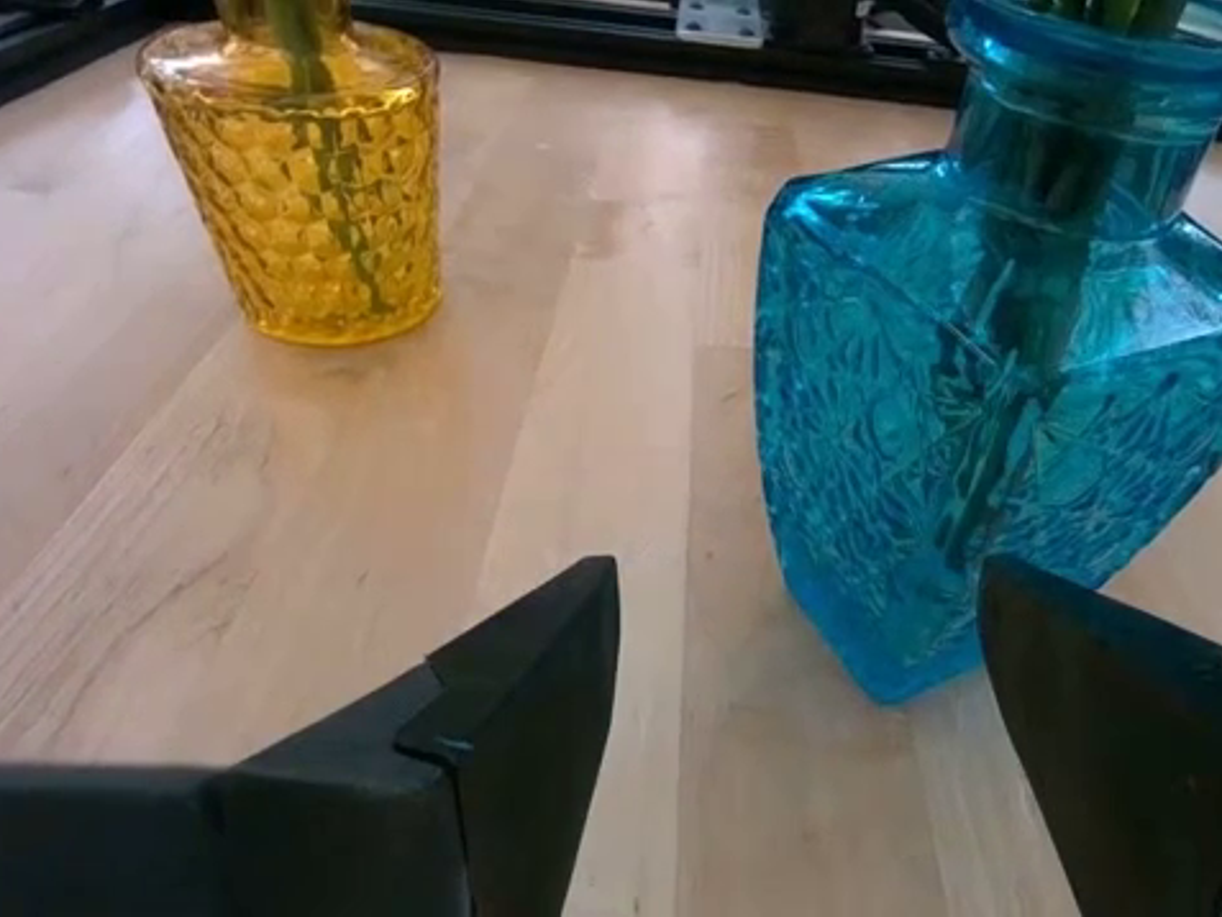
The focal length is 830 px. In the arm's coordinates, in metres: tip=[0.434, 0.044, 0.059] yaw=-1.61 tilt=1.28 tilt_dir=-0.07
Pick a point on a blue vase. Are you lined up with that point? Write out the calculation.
Blue vase: pixel (1002, 380)
Going straight down, the gripper lands at: (748, 857)
Offset right in the image: about 0.022 m
Offset up in the image: about 0.015 m
Image right, in the arm's axes = (cos(yaw), sin(yaw)) = (cos(-1.61), sin(-1.61)) = (-0.039, -0.999)
Image up, in the arm's axes = (-sin(yaw), cos(yaw)) = (0.999, -0.039)
Move = offset right * image right + offset up * image up = 0.022 * (-0.039, -0.999) + 0.015 * (0.999, -0.039) = (0.014, -0.023) m
Goal = tip + move = (0.434, 0.044) + (0.014, -0.023) = (0.448, 0.021) m
Distance to move = sqrt(0.014^2 + (-0.023)^2) = 0.027 m
Lined up (within 0.02 m)? 0.027 >= 0.02, so no
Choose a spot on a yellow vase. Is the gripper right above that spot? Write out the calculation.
Yellow vase: pixel (298, 172)
Going straight down, the gripper lands at: (748, 857)
Offset right in the image: about -0.124 m
Offset up in the image: about 0.146 m
Image right, in the arm's axes = (cos(yaw), sin(yaw)) = (cos(-1.61), sin(-1.61)) = (-0.039, -0.999)
Image up, in the arm's axes = (-sin(yaw), cos(yaw)) = (0.999, -0.039)
Move = offset right * image right + offset up * image up = -0.124 * (-0.039, -0.999) + 0.146 * (0.999, -0.039) = (0.151, 0.118) m
Goal = tip + move = (0.434, 0.044) + (0.151, 0.118) = (0.585, 0.162) m
Distance to move = sqrt(0.151^2 + 0.118^2) = 0.192 m
Lined up (within 0.02 m)? 0.192 >= 0.02, so no
